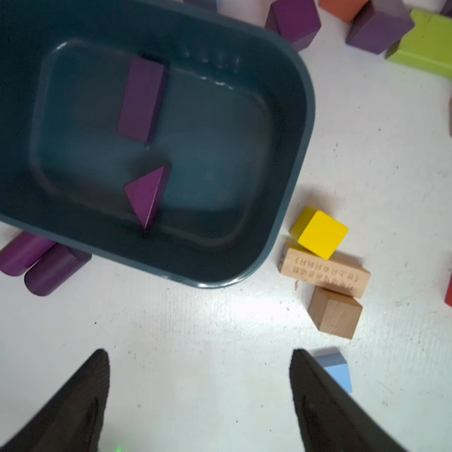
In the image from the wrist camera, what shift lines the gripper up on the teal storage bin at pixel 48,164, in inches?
left by 5.7 in, up by 1.0 in
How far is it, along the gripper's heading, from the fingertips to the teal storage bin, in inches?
roughly 7.1 in
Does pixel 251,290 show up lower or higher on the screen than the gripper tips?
higher
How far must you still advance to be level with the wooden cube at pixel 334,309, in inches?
roughly 3.8 in
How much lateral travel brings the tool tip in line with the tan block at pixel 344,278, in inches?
right by 5.1 in
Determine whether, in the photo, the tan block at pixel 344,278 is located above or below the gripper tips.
above
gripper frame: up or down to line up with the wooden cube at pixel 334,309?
down
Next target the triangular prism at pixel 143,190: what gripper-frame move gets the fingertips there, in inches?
left by 1.8 in, up by 0.6 in, forward by 5.4 in
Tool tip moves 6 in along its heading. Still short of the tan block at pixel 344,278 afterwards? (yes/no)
no
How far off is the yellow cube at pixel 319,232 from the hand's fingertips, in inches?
roughly 6.0 in
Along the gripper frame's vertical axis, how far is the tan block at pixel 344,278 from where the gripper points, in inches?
down by 2.2 in
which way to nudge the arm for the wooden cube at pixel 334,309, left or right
right
